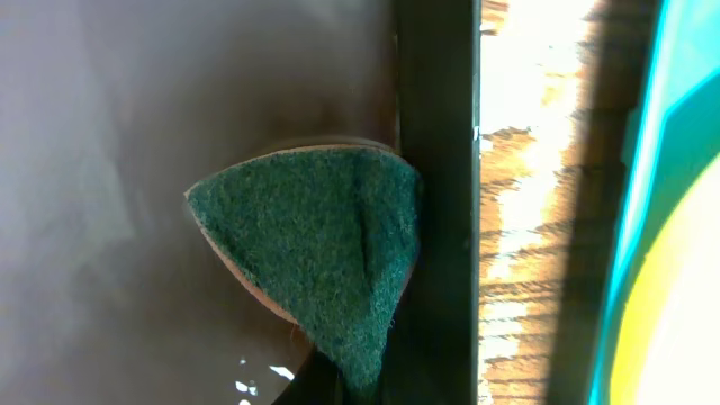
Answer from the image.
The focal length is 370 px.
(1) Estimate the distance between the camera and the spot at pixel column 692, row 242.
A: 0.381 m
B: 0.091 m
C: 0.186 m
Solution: B
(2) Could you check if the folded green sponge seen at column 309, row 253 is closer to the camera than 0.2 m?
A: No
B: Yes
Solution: B
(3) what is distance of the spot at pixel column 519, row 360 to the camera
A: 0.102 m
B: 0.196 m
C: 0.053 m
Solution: A
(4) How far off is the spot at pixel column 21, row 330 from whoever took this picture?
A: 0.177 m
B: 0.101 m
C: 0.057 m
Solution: B
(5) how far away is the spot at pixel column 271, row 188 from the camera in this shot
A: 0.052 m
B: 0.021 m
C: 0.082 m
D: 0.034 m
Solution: C
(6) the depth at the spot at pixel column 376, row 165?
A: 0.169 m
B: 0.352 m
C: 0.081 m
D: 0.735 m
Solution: C
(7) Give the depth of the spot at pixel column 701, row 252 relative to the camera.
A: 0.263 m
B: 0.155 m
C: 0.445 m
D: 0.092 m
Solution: D
